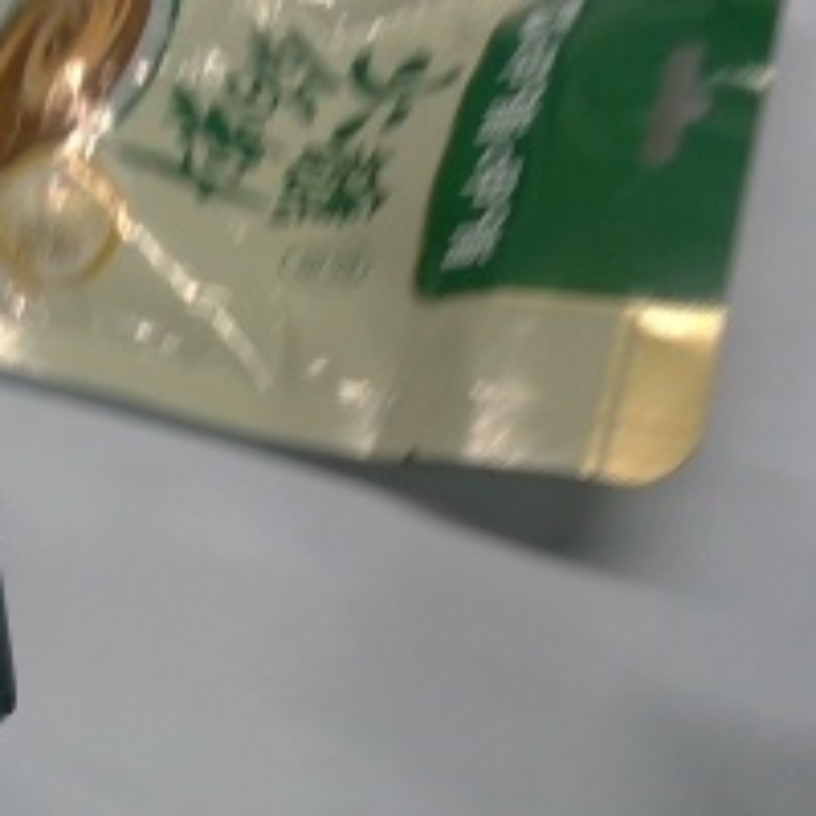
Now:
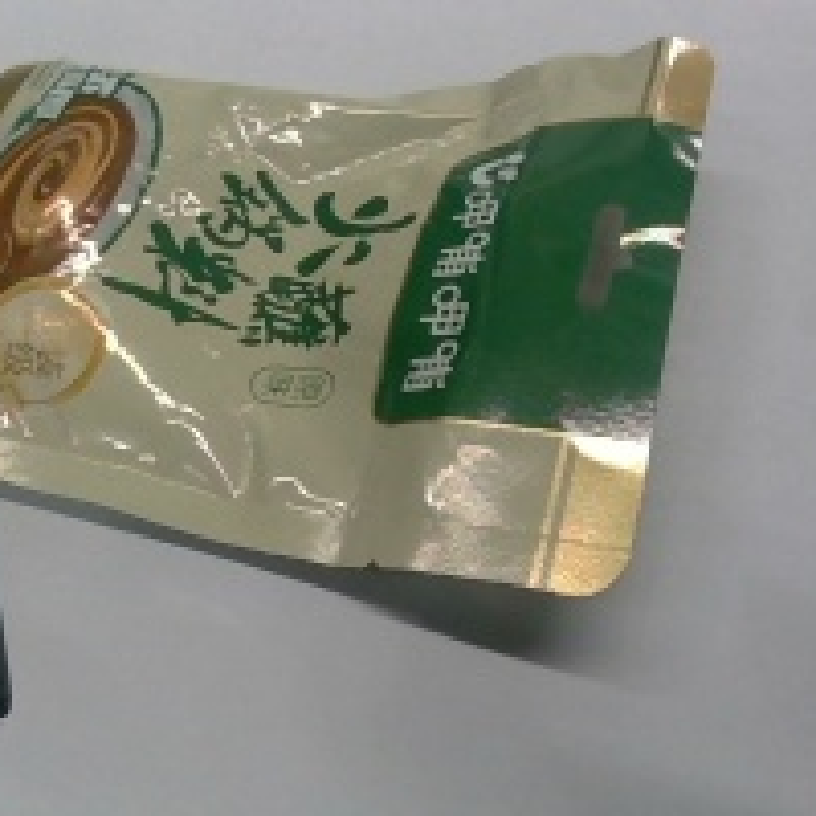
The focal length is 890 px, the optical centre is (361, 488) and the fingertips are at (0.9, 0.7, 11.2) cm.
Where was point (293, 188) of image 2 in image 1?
[329, 43]
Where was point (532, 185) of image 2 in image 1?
[593, 32]
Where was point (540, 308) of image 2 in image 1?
[599, 168]
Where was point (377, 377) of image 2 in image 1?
[417, 252]
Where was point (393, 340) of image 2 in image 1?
[435, 211]
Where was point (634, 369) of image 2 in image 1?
[704, 232]
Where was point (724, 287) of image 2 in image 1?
[805, 148]
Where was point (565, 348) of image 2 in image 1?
[625, 212]
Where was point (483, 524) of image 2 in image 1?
[533, 408]
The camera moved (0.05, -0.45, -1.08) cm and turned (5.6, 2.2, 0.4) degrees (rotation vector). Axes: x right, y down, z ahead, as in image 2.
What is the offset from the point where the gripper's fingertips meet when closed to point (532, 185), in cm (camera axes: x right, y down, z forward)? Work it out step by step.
In image 1: (593, 32)
Lens distortion: small
Without the rotation = (593, 32) rotated by (-5.6, -2.2, -0.4) degrees = (545, 139)
Disparity in y = 139 - 185 = -46 px
Pixels from centre = 139 - 488 = -349 px
Depth = (focal length × move down - pixels from centre × move ahead) / disparity = (890 × (-0.45) - (-349) × (-1.08)) / (-46) = (-400.5 - 376.92) / (-46) = -777.42 / (-46) = 16.9 cm
Right of the camera = (x - centre x) × depth / focal length = (532 - 361) × 16.9 / 890 = 3.2 cm
Down from the camera = (y - centre y) × depth / focal length = (185 - 488) × 16.9 / 890 = -5.8 cm
Offset = (right, down, depth) - fingertips = (3.2, -5.8, 16.9) - (0.9, 0.7, 11.2) = (2.3, -6.5, 5.7) cm
Between the fingers? no
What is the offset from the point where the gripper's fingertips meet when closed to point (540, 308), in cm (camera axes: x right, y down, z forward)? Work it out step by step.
In image 1: (599, 168)
Lens distortion: small
Without the rotation = (599, 168) rotated by (-5.6, -2.2, -0.4) degrees = (554, 264)
Disparity in y = 264 - 308 = -44 px
Pixels from centre = 264 - 488 = -224 px
Depth = (focal length × move down - pixels from centre × move ahead) / disparity = (890 × (-0.45) - (-224) × (-1.08)) / (-44) = (-400.5 - 241.92) / (-44) = -642.42 / (-44) = 14.6 cm
Right of the camera = (x - centre x) × depth / focal length = (540 - 361) × 14.6 / 890 = 2.9 cm
Down from the camera = (y - centre y) × depth / focal length = (308 - 488) × 14.6 / 890 = -3.0 cm
Offset = (right, down, depth) - fingertips = (2.9, -3.0, 14.6) - (0.9, 0.7, 11.2) = (2.0, -3.7, 3.4) cm
Between the fingers? no
